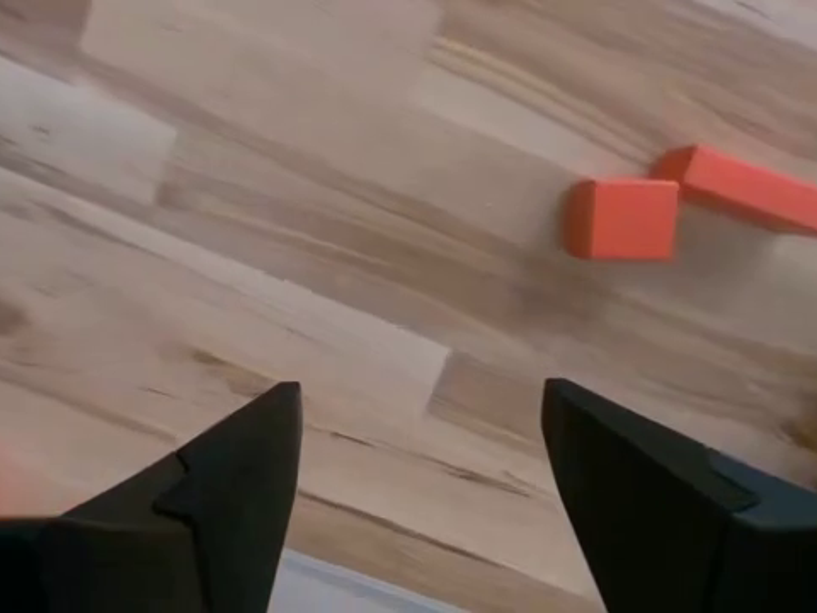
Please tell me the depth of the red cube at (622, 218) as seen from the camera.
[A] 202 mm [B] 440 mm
[A] 202 mm

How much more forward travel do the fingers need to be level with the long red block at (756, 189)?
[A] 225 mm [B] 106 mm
[B] 106 mm

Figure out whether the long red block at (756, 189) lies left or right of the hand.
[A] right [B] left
[A] right

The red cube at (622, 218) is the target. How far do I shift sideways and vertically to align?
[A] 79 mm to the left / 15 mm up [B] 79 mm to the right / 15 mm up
[B] 79 mm to the right / 15 mm up

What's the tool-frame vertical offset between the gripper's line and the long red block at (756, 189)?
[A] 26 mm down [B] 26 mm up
[B] 26 mm up

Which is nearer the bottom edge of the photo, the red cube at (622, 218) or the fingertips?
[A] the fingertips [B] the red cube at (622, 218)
[A] the fingertips

